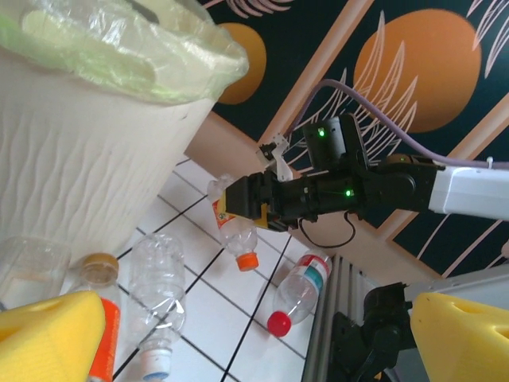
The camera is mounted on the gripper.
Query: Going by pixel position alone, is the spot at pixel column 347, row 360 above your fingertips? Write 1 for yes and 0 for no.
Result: 0
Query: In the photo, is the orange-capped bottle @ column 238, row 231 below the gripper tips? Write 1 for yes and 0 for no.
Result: 0
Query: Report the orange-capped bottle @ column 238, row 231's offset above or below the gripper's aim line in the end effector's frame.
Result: down: 0.181 m
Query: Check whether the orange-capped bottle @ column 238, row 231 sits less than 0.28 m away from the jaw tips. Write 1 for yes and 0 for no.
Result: 0
